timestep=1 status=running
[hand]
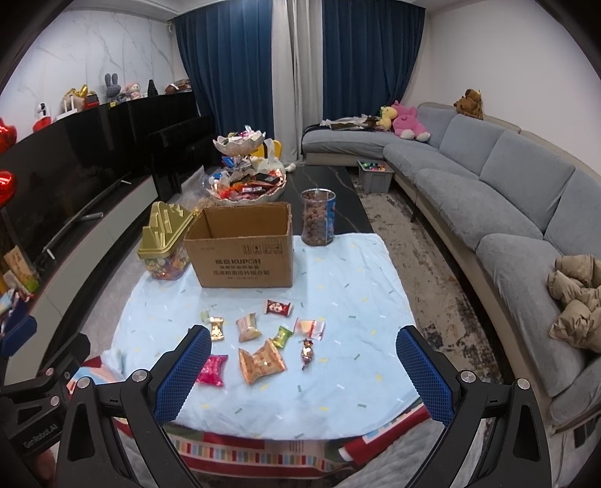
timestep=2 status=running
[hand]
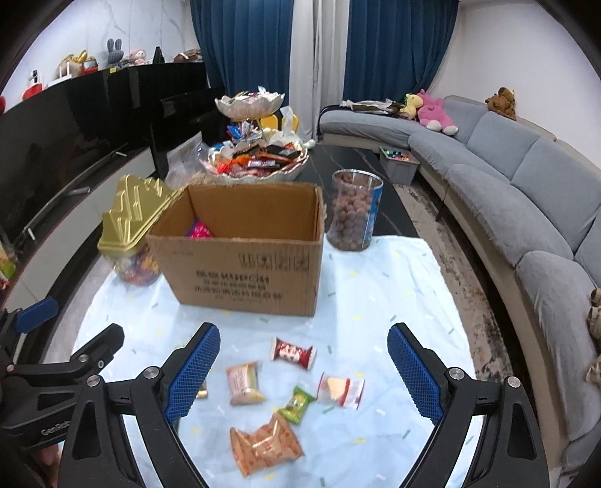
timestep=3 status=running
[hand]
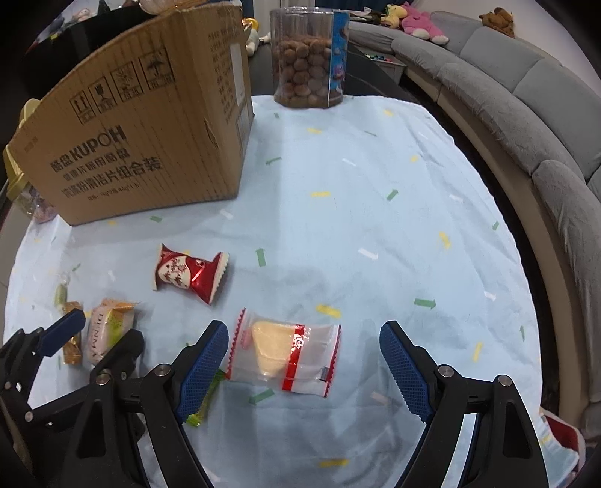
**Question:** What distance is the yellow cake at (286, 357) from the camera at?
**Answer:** Around 0.116 meters.

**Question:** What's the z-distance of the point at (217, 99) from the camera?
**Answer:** Looks like 0.111 meters.

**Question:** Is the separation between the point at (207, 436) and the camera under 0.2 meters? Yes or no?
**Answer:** yes

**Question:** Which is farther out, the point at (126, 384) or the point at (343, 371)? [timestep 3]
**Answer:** The point at (343, 371) is deeper.

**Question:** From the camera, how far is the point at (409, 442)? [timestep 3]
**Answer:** It's about 0.096 meters away.

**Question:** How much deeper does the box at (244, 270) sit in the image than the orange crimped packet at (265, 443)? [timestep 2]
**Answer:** Depth difference is 0.092 meters.

